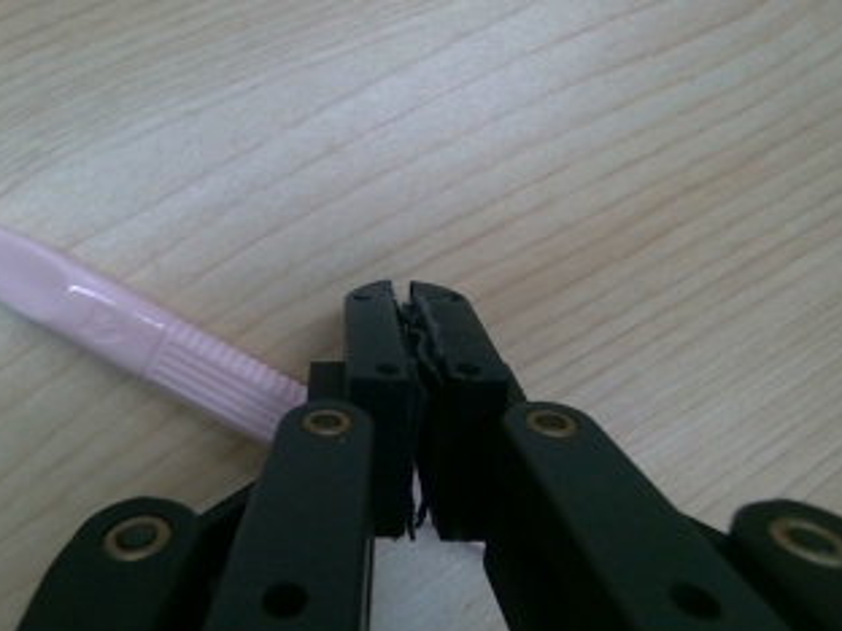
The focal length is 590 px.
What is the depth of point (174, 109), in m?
0.105
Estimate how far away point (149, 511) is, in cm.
6.2
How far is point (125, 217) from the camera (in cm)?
10.3
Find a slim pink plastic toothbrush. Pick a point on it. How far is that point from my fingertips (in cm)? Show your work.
Where the fingertips would meet: pixel (395, 334), depth ≈ 11.2 cm
Slim pink plastic toothbrush: pixel (47, 287), depth ≈ 10.0 cm
Ahead = object depth - fingertip depth = 10.0 - 11.2 = -1.2 cm
Right of the fingertips ≈ -6.1 cm
Down from the fingertips ≈ -0.8 cm
Straight-line distance = √(ahead² + right² + down²) = √((-1.2)² + (-6.1)² + (-0.8)²) = 6.3 cm
